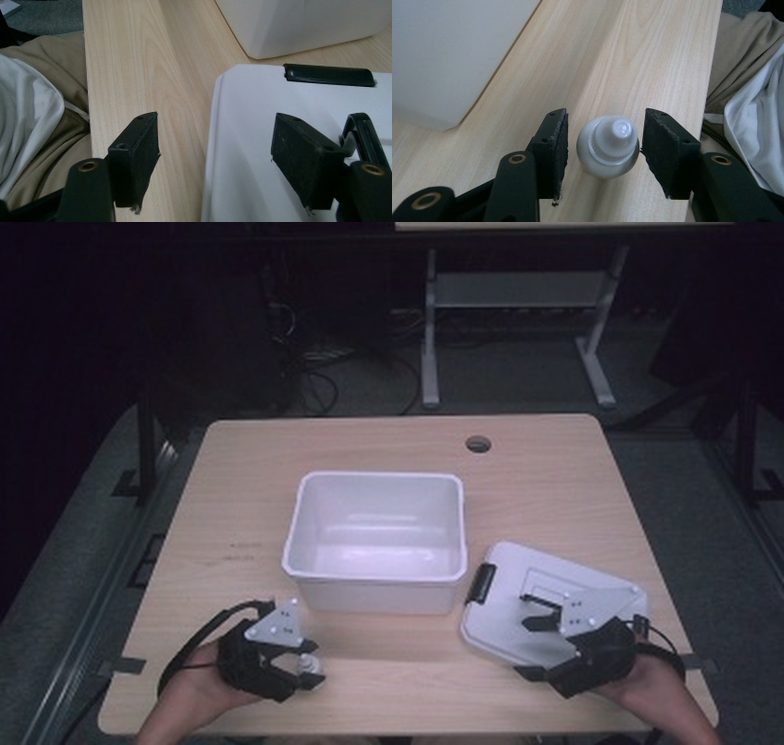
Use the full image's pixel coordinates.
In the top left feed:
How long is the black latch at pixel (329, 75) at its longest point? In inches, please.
2.7 in, roughly.

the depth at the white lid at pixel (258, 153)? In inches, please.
Somewhere near 5.1 in.

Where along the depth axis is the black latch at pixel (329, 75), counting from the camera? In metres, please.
Close to 0.158 m.

